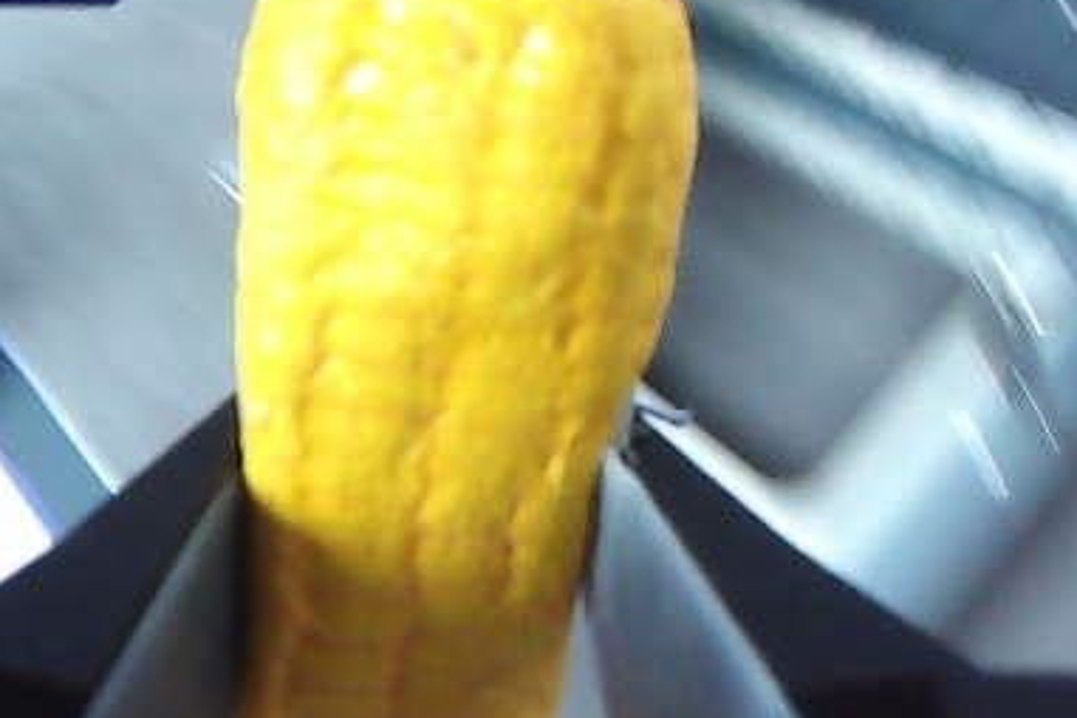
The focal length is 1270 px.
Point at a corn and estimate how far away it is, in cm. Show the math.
Pixel: (456, 326)
Edges: (235, 338), (647, 358)
Size in pixels = √((647 − 235)² + (358 − 338)²) = 412 px
True size ≈ 3.5 cm
Distance from the camera = focal length × true size / size in pixels = 1270 × 3.5 / 412 = 10.8 cm
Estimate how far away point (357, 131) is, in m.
0.10
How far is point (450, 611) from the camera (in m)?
0.11
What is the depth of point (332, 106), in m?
0.10
